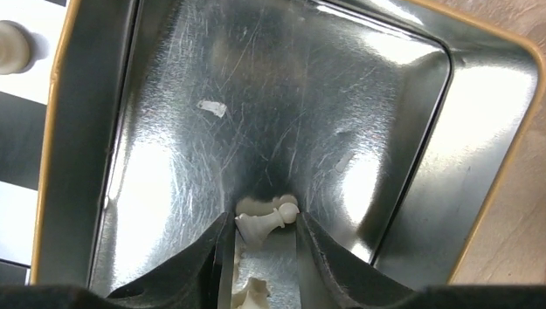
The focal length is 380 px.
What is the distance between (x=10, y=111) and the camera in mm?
124

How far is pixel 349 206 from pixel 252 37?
0.247ft

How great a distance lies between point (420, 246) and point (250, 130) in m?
0.075

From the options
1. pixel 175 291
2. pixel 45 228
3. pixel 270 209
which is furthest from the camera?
pixel 270 209

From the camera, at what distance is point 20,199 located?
0.434ft

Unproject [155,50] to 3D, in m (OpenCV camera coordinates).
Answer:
(-0.041, -0.036, 0.135)

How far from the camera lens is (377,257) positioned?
0.523ft

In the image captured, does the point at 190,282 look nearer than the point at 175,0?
Yes

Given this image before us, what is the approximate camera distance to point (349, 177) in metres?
0.151

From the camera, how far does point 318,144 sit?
0.482 feet

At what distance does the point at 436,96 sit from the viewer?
14.4 cm

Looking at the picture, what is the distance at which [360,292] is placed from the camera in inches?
2.79

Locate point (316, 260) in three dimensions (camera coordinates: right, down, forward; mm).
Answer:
(11, 26, 93)

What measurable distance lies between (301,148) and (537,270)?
0.417 feet

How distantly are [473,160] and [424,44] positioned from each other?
0.153ft

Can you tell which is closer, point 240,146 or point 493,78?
point 493,78

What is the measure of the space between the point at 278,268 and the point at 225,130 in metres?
0.063

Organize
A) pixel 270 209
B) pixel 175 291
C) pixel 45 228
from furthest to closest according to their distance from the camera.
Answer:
pixel 270 209
pixel 45 228
pixel 175 291

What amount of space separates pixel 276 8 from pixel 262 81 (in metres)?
0.025

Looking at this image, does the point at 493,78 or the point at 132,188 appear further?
the point at 132,188

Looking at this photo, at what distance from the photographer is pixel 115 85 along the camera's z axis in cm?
13.4

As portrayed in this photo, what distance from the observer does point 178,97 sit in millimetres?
139

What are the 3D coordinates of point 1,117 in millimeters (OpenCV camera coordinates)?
(-90, -12, 125)
